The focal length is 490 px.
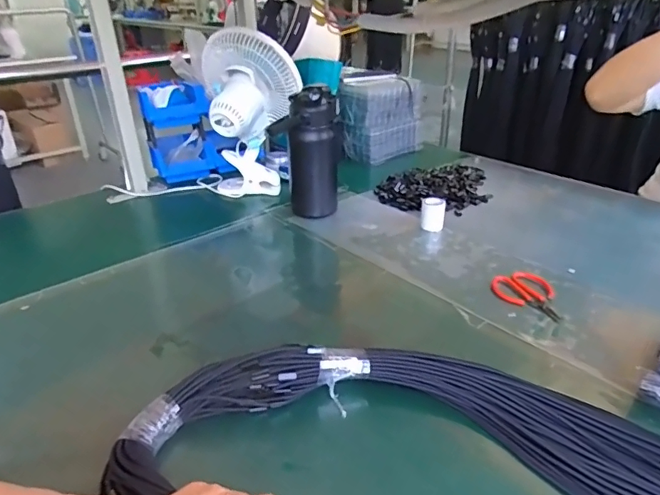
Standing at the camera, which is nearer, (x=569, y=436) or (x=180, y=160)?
(x=569, y=436)

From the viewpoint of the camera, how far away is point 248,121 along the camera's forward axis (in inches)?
37.44

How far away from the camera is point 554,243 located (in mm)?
870

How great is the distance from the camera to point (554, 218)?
0.972 m

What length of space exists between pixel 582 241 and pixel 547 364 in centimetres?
40.0

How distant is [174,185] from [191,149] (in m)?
0.113

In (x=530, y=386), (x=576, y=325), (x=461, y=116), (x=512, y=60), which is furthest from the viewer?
(x=461, y=116)

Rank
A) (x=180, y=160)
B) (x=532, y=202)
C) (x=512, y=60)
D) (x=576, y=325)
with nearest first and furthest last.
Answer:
(x=576, y=325)
(x=532, y=202)
(x=180, y=160)
(x=512, y=60)

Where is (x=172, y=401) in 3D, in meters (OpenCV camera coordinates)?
(-0.159, 0.155, 0.491)

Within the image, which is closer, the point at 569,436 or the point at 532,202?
the point at 569,436

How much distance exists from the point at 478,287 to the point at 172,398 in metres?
0.451

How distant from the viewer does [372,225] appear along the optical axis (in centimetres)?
92.2

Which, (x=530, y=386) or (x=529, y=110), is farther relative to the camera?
(x=529, y=110)

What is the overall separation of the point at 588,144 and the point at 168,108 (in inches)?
46.32

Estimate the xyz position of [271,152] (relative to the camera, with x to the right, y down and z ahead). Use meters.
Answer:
(-0.151, -0.244, 1.247)

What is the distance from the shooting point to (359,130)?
1.203 meters

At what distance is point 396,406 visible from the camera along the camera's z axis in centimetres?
51.0

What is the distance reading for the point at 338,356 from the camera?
53.7 centimetres

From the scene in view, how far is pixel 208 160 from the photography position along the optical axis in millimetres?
1142

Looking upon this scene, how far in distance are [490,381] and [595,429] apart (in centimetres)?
10.4

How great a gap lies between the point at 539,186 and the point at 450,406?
77.5 centimetres

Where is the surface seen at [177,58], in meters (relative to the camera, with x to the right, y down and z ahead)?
(-0.369, -0.457, 1.178)

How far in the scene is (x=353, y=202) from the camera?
1.016 meters
